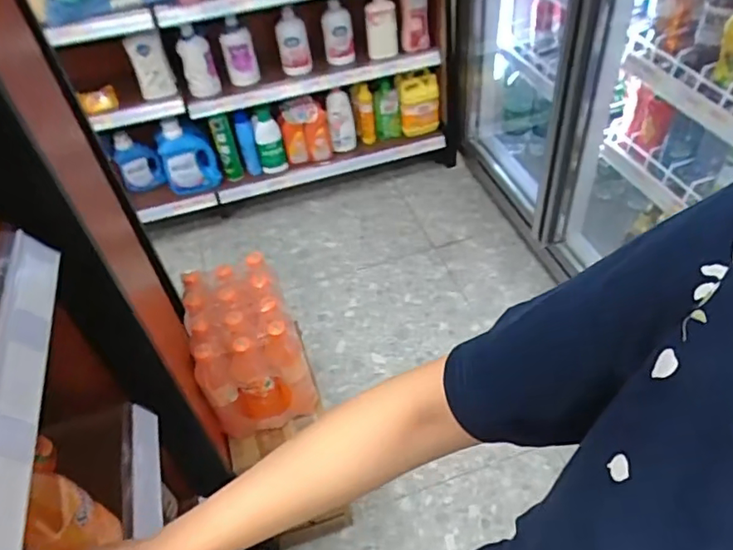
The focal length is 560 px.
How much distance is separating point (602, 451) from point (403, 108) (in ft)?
7.372

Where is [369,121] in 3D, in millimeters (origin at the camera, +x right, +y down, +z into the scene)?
(16, -671, 2450)

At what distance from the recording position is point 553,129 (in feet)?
5.161

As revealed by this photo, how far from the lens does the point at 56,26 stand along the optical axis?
1658mm

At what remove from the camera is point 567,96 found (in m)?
1.490

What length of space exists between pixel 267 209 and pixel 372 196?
1.688 ft

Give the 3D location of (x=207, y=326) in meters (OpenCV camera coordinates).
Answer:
(-0.284, 0.091, 1.015)

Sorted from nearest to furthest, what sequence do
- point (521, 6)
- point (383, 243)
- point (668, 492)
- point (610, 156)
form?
point (668, 492), point (610, 156), point (521, 6), point (383, 243)

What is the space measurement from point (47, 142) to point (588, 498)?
0.753 metres

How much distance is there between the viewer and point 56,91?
70.6 cm

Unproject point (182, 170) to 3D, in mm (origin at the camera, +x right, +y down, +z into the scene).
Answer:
(-701, -398, 2162)

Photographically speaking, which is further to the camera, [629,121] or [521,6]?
[521,6]

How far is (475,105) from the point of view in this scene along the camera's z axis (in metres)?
2.360

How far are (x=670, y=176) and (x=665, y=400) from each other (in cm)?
140.0

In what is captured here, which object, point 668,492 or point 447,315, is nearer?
point 668,492

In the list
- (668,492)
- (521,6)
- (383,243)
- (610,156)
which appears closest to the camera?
(668,492)

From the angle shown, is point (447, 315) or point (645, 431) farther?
point (447, 315)

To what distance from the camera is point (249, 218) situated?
2351 mm

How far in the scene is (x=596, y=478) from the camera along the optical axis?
0.817 feet

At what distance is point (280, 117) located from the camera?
2192 millimetres

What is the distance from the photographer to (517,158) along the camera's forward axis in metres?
2.355

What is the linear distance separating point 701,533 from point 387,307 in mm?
1832

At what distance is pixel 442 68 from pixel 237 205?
3.327ft
